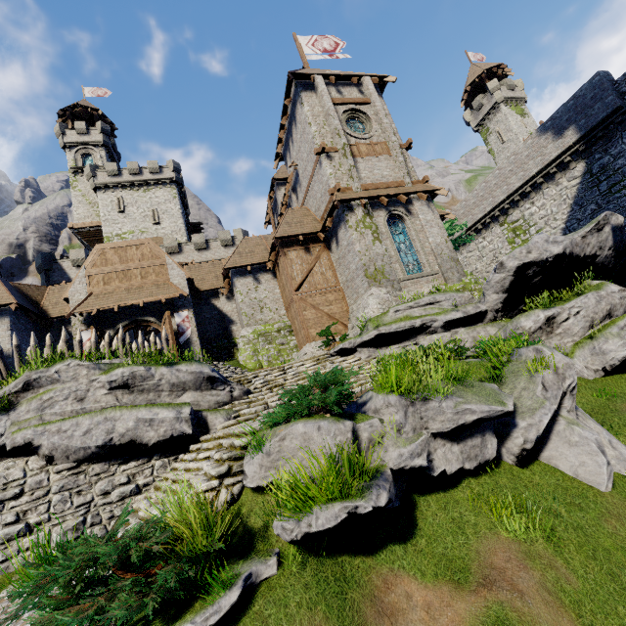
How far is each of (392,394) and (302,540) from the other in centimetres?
296

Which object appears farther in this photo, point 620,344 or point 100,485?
point 620,344

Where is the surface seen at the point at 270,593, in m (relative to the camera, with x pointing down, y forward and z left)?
(3.85, 4.30, 0.58)

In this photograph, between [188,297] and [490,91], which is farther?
[490,91]

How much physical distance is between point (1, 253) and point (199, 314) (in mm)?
77780

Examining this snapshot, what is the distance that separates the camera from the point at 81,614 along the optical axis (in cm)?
344

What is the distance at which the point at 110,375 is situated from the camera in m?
10.2

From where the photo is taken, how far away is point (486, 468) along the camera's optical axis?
20.8 feet

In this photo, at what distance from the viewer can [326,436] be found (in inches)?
201

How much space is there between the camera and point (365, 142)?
18984 millimetres

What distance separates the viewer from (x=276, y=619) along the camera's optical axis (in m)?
4.06

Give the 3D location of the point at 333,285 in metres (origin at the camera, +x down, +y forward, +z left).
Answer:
(-1.67, 18.75, -1.20)

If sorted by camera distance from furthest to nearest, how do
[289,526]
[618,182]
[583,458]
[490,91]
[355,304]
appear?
[490,91], [618,182], [355,304], [583,458], [289,526]

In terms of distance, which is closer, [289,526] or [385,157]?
[289,526]

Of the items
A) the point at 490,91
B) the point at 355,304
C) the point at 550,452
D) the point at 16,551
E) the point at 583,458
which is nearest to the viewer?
the point at 583,458

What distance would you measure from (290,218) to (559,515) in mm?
18730

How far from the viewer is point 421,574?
16.0 feet

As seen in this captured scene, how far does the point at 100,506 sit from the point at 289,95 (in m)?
22.9

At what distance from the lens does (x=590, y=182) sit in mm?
20062

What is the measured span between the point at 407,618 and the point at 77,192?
55428 millimetres

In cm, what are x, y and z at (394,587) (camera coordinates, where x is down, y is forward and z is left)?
(415, 473, -123)

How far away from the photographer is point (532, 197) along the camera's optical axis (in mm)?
23391

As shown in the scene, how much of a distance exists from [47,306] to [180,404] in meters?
16.8
